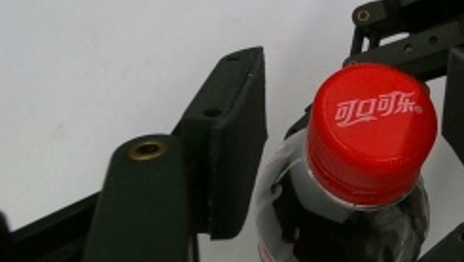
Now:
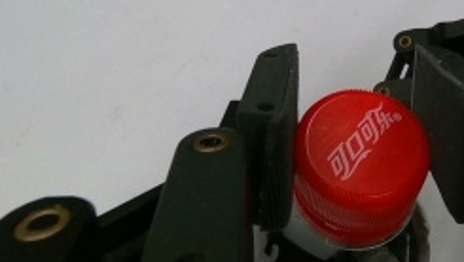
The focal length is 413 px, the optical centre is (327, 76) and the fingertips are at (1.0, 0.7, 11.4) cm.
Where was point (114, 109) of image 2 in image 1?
[57, 127]
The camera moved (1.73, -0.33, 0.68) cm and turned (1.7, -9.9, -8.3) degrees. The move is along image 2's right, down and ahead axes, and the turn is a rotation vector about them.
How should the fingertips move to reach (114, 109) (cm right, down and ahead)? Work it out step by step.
Same point in image 1: (57, 127)
Lens distortion: small
Without the rotation = (57, 127) rotated by (-1.7, 9.9, 8.3) degrees = (144, 103)
Parallax in x = 144 − 114 = 30 px
Pixels from centre = 144 − 327 = -183 px
Depth = (focal length × move right − pixels from centre × move ahead) ÷ parallax = (413 × 1.73 − (-183) × 0.68) ÷ 30 = (714.49 − (-124.44)) ÷ 30 = 838.93 ÷ 30 = 28.0 cm
Right of the camera = (x − centre x) × depth ÷ focal length = (114 − 327) × 28.0 ÷ 413 = -14.4 cm
Down from the camera = (y − centre y) × depth ÷ focal length = (109 − 76) × 28.0 ÷ 413 = 2.2 cm
Offset = (right, down, depth) − fingertips = (-14.4, 2.2, 28.0) − (1.0, 0.7, 11.4) = (-15.4, 1.5, 16.6) cm
Is that point where the fingertips would close? no
